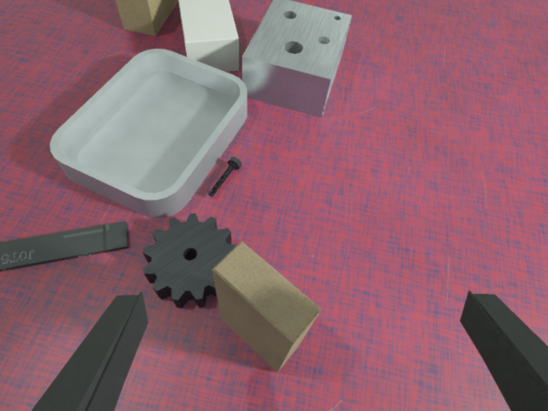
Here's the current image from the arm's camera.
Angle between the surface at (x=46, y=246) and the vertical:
90 deg
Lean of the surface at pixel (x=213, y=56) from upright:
0 deg
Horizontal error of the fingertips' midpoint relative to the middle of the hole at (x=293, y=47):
8 in
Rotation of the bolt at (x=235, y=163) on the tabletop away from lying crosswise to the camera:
61 deg
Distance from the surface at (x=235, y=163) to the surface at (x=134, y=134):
3 in
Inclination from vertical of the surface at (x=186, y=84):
89 deg
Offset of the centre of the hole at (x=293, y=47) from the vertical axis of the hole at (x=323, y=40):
1 in
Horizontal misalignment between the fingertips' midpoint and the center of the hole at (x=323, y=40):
9 in
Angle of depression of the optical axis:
59 deg
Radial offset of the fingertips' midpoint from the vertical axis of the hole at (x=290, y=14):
10 in
